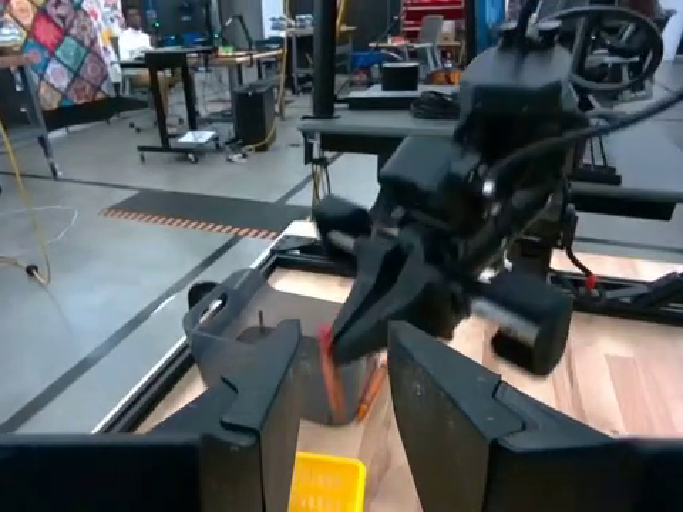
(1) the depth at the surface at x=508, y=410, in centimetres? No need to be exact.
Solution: That's 7 cm.
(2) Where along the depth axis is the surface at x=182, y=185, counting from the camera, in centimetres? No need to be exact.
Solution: About 358 cm from the camera.
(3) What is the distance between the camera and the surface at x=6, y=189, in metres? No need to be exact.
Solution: Around 3.52 m.
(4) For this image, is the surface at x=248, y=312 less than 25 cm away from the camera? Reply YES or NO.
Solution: NO
